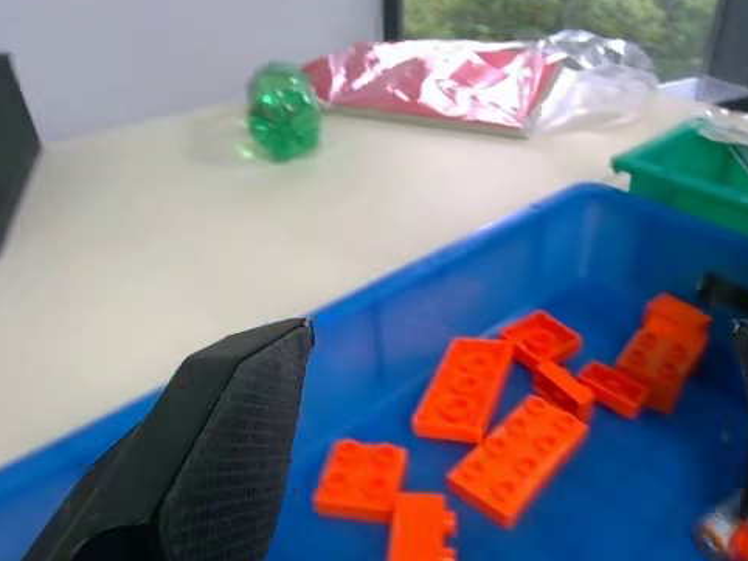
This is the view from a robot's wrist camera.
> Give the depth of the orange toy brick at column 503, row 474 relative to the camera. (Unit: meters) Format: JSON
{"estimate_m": 0.235}
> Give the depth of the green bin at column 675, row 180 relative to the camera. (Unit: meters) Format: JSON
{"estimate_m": 0.325}
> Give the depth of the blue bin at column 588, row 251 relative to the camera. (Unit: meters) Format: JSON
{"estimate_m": 0.361}
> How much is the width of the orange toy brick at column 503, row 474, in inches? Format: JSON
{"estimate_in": 1.1}
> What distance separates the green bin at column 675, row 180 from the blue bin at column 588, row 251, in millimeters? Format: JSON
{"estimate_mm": 64}
